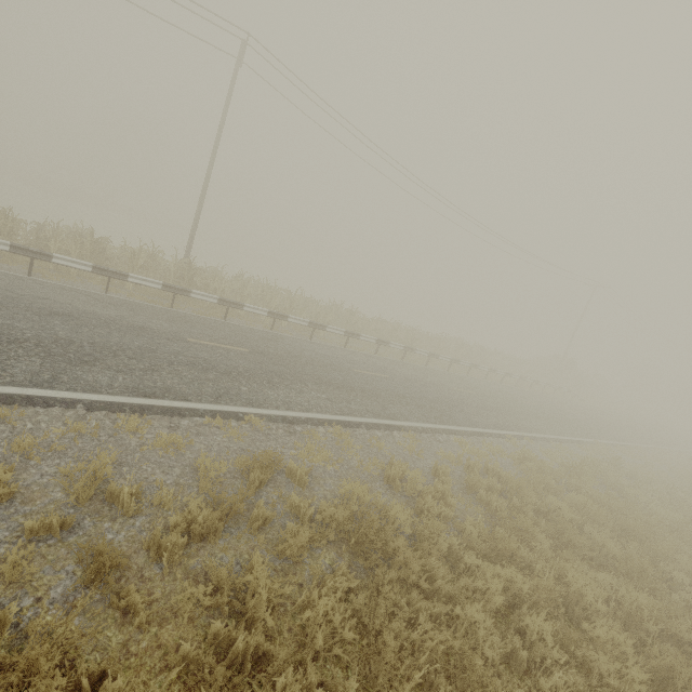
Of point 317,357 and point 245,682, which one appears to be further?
point 317,357

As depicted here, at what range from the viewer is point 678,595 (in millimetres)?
6730

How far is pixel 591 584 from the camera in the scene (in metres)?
5.40

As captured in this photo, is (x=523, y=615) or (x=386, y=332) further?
(x=386, y=332)

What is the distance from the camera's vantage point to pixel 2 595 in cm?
296

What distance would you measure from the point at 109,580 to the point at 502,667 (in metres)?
4.23

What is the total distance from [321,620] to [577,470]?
10505mm

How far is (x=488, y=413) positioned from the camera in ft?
46.7

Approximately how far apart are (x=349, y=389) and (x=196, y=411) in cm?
507

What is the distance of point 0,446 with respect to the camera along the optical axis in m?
4.38

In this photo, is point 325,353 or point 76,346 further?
point 325,353

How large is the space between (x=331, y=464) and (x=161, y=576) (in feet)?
11.6

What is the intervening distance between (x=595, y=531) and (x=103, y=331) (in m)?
11.7

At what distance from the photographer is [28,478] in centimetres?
408

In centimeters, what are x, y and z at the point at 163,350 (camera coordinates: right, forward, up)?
(-441, 838, -12)

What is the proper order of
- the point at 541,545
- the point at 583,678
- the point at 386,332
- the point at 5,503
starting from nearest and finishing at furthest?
the point at 5,503, the point at 583,678, the point at 541,545, the point at 386,332

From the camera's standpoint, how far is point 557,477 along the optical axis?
9.96 metres

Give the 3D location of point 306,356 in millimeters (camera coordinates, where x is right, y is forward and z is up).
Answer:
(-1427, 12508, -371)

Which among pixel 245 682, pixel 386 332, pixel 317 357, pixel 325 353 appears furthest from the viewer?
pixel 386 332

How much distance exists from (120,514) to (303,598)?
2343 millimetres

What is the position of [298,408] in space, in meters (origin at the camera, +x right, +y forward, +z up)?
(-1.12, 8.25, -1.48)
